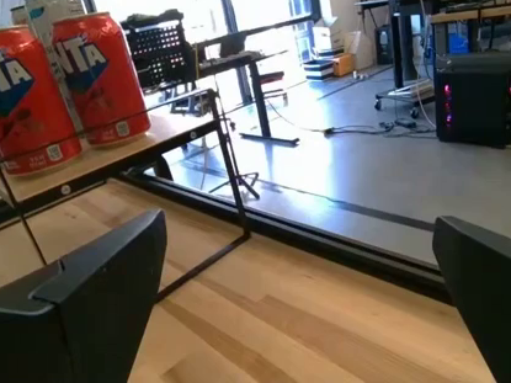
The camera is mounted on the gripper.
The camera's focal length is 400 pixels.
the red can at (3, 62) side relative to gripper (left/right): left
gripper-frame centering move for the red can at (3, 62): 222 millimetres left and 20 millimetres up
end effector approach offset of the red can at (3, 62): 223 millimetres
